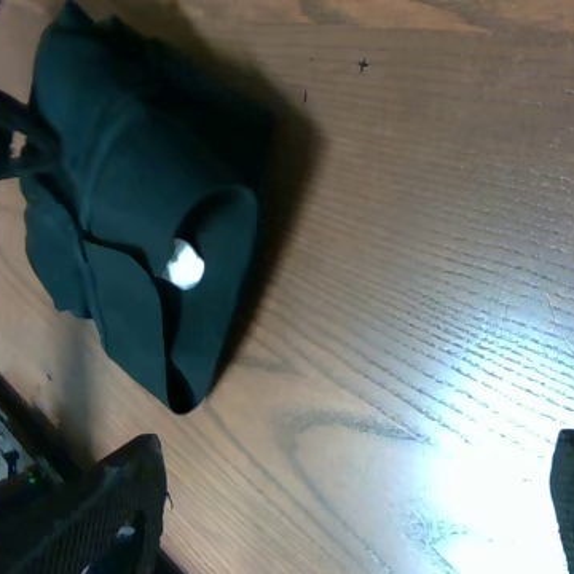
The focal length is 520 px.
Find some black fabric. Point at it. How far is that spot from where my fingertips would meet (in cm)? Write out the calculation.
Where the fingertips would meet: at (352, 474), depth ≈ 9.5 cm
Black fabric: at (152, 184), depth ≈ 26.6 cm
Forward = object depth - fingertip depth = 26.6 - 9.5 = 17.1 cm
Right of the fingertips ≈ -10.4 cm
Down from the fingertips ≈ -8.7 cm
Distance = √(forward² + right² + down²) = √(17.1² + (-10.4)² + (-8.7)²) = 21.8 cm
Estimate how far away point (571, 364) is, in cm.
19.8
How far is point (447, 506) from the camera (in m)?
0.24
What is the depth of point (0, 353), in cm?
57.6
